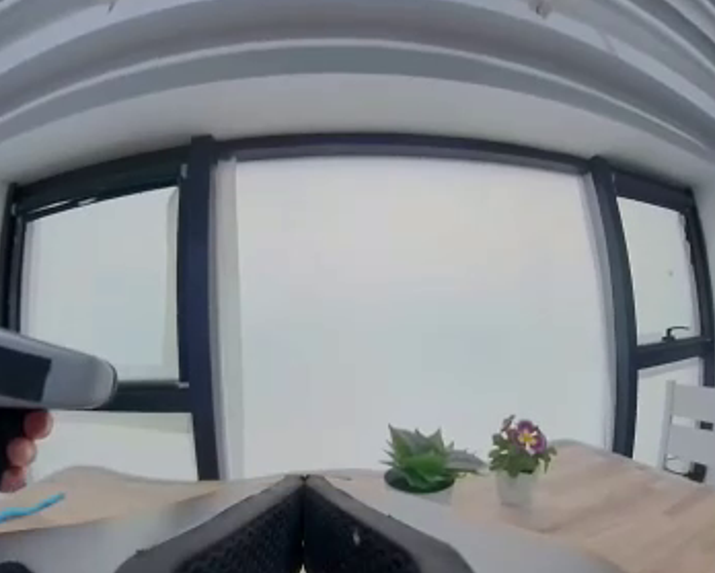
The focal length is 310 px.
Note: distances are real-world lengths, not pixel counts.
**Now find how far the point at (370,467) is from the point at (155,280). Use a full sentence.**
A string stretched from the point at (155,280) to the point at (370,467) would measure 40.1 inches.

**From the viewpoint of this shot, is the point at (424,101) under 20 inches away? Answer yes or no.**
no

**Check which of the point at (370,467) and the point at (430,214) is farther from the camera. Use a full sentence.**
Of the point at (370,467) and the point at (430,214), the one sitting further away is the point at (430,214).

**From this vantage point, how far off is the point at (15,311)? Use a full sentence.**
The range from the camera to the point at (15,311) is 31.2 inches.

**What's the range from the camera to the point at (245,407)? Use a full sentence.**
The z-distance from the camera to the point at (245,407) is 37.7 inches.

